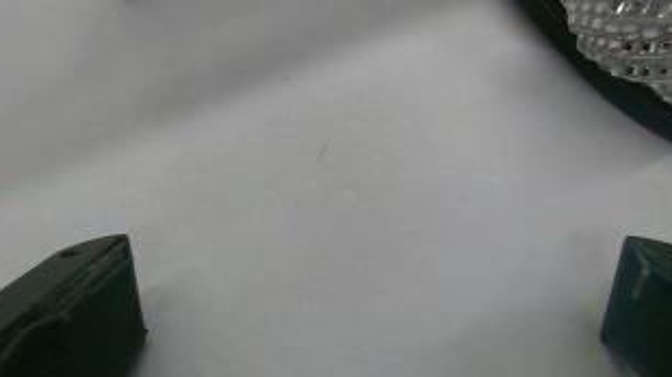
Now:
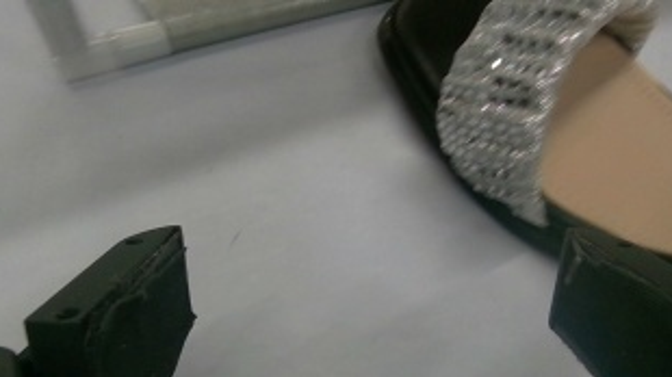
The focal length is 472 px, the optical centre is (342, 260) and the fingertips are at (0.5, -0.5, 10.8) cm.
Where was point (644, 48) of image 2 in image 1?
out of view
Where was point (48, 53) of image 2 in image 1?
out of view
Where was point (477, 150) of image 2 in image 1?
[622, 17]
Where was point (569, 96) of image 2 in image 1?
out of view
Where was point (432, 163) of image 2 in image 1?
[546, 53]
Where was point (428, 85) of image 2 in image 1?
out of view
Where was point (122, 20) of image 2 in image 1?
out of view
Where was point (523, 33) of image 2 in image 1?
out of view
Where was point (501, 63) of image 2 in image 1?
out of view
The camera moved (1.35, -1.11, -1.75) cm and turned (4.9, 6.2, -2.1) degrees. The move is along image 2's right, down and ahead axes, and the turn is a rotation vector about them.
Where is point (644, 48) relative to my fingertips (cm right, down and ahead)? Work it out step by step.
Match in image 1: out of view, so can't triangulate
Estimated depth ≈ 19.7 cm
Right of the camera ≈ 12.8 cm
Down from the camera ≈ -8.9 cm
Offset = (right, down, depth) - fingertips = (12.8, -8.9, 19.7) - (0.5, -0.5, 10.8) = (12.3, -8.4, 8.9) cm
If I closed now, would that point be between the fingertips? no
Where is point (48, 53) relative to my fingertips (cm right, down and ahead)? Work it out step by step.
Match in image 1: out of view, so can't triangulate
Estimated depth ≈ 15.8 cm
Right of the camera ≈ -10.0 cm
Down from the camera ≈ -7.0 cm
Offset = (right, down, depth) - fingertips = (-10.0, -7.0, 15.8) - (0.5, -0.5, 10.8) = (-10.5, -6.5, 5.0) cm
If I closed now, would that point be between the fingertips? no
